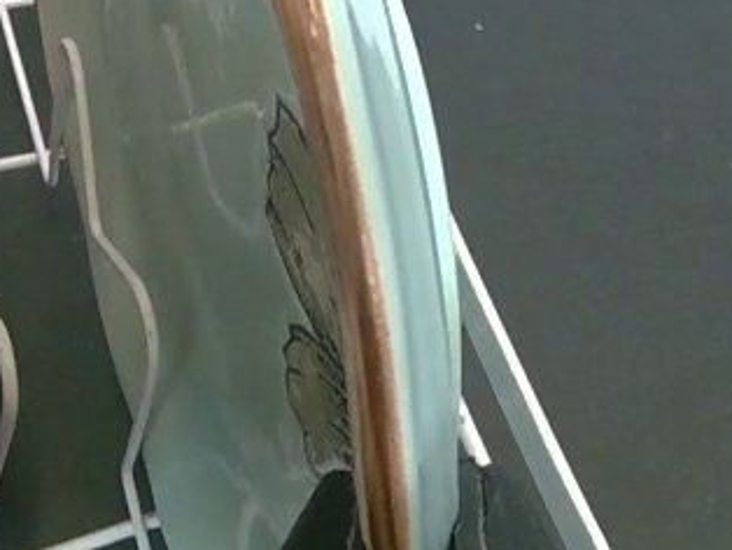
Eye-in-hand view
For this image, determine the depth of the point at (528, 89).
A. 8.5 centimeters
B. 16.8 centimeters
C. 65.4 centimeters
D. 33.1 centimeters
D
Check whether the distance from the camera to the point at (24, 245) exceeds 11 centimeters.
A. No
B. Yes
B
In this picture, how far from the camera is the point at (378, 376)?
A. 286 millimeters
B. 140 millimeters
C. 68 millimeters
C
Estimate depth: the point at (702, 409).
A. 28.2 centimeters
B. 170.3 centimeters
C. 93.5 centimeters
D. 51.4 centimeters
A
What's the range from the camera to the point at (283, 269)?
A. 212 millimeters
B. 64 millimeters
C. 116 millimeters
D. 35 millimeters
C
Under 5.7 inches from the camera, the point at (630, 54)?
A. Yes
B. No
B
